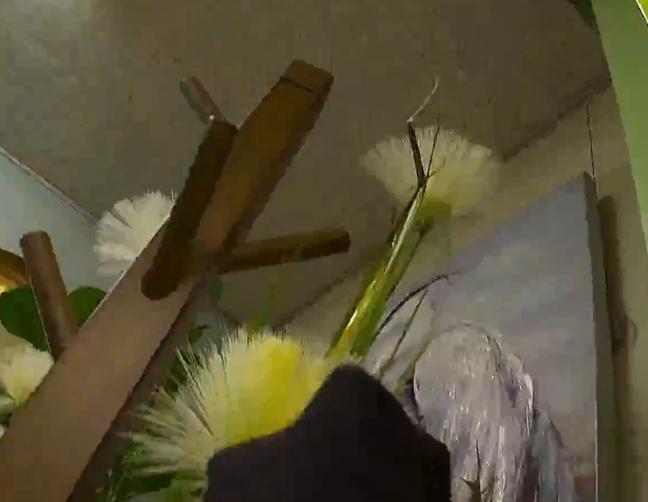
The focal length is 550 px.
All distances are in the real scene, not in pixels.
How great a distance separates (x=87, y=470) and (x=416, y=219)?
0.333m

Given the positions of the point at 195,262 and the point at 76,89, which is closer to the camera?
the point at 195,262

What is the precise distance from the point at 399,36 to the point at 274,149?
0.833m

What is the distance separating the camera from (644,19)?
0.533 meters

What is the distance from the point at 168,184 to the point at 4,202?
1.896 feet

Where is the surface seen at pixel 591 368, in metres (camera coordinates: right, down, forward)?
(0.318, 0.131, 0.640)

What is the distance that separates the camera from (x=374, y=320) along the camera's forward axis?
1.490 ft

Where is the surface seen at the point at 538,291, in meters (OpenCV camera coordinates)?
(0.319, 0.055, 0.825)

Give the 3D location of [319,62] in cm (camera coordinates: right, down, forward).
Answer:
(-0.8, -46.2, 139.1)

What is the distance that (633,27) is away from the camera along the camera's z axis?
539 millimetres

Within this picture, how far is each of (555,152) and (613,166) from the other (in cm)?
23.2

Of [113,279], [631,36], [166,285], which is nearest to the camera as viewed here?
[166,285]

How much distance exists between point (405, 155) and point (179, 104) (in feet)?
3.711

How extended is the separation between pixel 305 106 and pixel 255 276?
1.211 m

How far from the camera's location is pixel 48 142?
177.9 cm

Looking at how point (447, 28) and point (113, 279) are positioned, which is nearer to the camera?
point (447, 28)

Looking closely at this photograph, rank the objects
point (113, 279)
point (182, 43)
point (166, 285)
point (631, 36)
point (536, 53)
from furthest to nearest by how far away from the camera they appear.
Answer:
point (113, 279), point (182, 43), point (536, 53), point (631, 36), point (166, 285)

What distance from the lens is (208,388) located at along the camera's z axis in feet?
0.913

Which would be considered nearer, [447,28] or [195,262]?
[195,262]

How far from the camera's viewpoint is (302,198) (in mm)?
1660

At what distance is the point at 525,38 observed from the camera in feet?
4.055

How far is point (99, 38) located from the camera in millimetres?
1490

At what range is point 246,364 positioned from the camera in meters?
0.283
